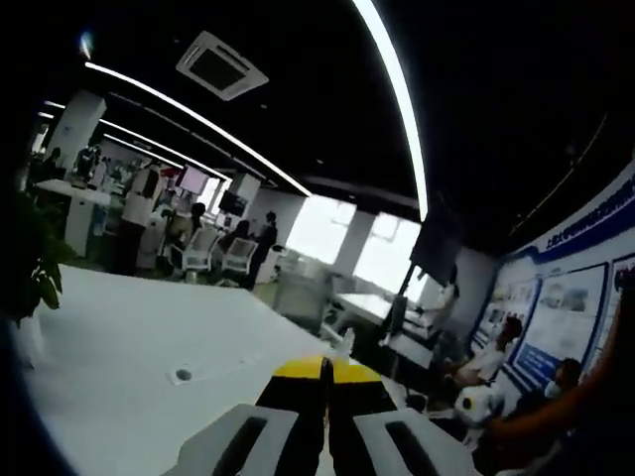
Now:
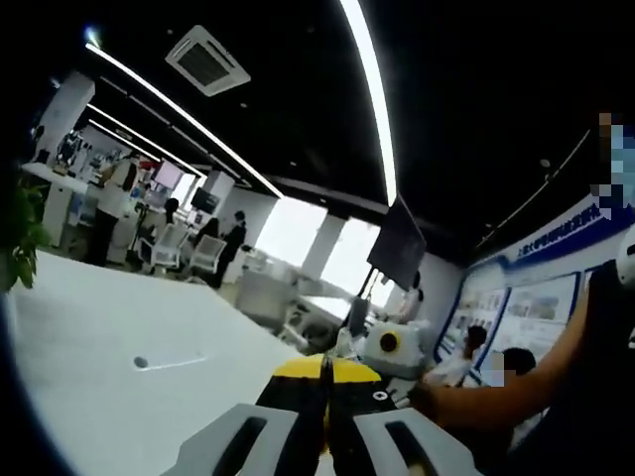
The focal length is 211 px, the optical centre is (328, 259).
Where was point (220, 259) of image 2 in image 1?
[252, 260]
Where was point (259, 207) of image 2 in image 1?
[288, 207]
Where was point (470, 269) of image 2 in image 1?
[502, 261]
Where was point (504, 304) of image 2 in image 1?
[536, 297]
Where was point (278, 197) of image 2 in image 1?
[306, 196]
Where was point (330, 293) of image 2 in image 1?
[363, 289]
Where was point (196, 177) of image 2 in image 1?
[221, 180]
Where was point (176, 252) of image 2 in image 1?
[207, 256]
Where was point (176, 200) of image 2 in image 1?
[202, 205]
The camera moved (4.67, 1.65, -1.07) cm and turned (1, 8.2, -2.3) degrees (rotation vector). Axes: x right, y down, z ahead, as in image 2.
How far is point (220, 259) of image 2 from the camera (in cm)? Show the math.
Match in image 1: (252, 260)
Lens distortion: too large to triangulate
Depth by eye ≈ 331.4 cm
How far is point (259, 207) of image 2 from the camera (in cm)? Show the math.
Match in image 1: (288, 207)
Lens distortion: small
With the camera's turn undone = (288, 207) rotated by (-1, -8.2, 2.3) degrees = (258, 207)
Disparity in x = 258 − 259 = -1 px, too small to triangulate
Depth by eye ≈ 566.6 cm
